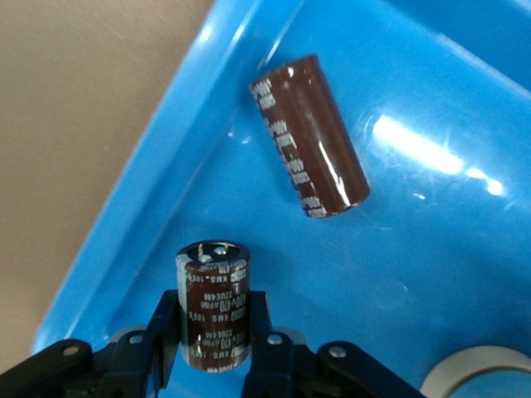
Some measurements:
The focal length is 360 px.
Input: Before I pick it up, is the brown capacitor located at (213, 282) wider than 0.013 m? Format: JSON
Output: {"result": true}
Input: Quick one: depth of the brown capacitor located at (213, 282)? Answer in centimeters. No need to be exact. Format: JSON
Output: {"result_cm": 13}
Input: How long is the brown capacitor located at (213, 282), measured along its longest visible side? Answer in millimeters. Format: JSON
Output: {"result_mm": 52}
